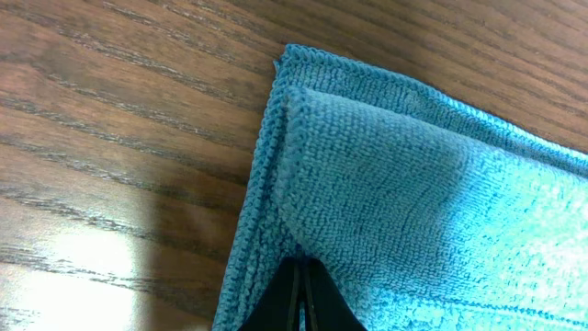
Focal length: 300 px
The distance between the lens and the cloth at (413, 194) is 9 cm.
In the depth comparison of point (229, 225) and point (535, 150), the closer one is point (229, 225).
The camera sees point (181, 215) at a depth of 9 cm.
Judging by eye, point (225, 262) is 9 cm from the camera.
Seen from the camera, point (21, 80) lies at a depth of 8 cm.
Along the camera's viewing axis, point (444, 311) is 10 cm out.
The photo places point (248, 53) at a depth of 9 cm.
